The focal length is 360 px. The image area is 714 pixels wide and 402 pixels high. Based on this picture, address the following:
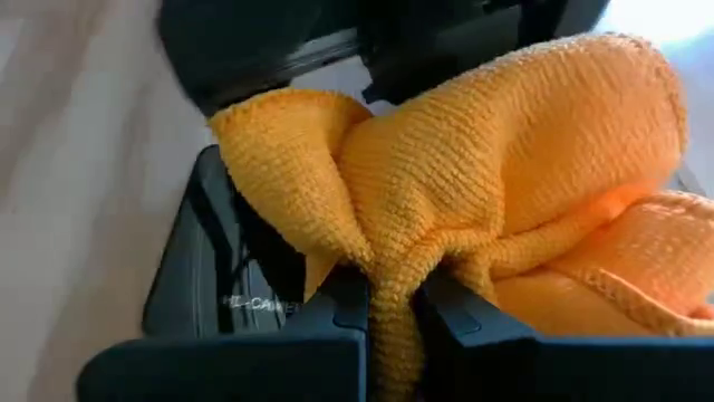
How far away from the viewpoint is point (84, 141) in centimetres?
13.2

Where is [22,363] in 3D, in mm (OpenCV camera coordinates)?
(-94, 46, 101)

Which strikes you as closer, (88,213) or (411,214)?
(411,214)

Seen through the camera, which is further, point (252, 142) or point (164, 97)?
point (164, 97)

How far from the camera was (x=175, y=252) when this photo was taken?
12.0 centimetres

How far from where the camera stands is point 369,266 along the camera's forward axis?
0.084 m

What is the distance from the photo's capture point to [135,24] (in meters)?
0.160

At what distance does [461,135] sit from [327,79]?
0.089 m

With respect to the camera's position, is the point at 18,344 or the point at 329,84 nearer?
the point at 18,344

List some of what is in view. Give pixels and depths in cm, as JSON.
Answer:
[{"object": "cloth", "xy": [391, 284], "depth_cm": 8.1}, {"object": "phone", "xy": [211, 274], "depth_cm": 11.9}]

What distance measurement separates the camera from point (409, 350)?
0.259 feet

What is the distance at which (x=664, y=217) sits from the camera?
0.097 metres

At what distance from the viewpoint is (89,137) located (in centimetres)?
13.3

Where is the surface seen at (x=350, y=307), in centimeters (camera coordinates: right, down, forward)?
(-0.1, 2.0, 6.9)

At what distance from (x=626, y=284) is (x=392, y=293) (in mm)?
60

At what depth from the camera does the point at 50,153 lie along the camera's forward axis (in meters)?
0.129

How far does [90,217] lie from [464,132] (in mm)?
123

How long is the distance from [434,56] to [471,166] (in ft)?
0.108
